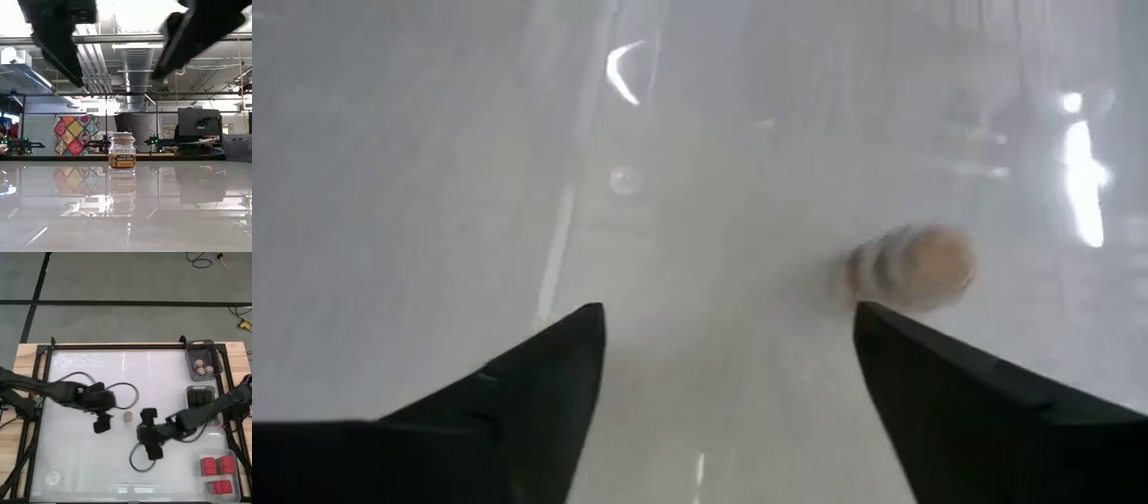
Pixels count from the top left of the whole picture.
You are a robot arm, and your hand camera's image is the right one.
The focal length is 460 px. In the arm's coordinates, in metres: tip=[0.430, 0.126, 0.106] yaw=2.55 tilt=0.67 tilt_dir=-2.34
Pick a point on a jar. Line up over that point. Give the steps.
Jar: at (913, 266)
Going straight down, the gripper lands at: (687, 358)
Gap right in the picture ≈ 0.093 m
Gap up in the picture ≈ 0.037 m
Picture right, in the arm's axes = (cos(yaw), sin(yaw)) = (cos(2.55), sin(2.55)) = (-0.830, 0.558)
Picture up, in the arm's axes = (-sin(yaw), cos(yaw)) = (-0.558, -0.830)
Move = gap right × picture right + gap up × picture up = 0.093 × (-0.830, 0.558) + 0.037 × (-0.558, -0.830) = (-0.098, 0.021) m
Target = tip + move = (0.430, 0.126) + (-0.098, 0.021) = (0.332, 0.147) m
Distance to move = √((-0.098)² + 0.021²) = 0.100 m
Lined up before moving (within 0.02 m)? 0.100 ≥ 0.02, so no
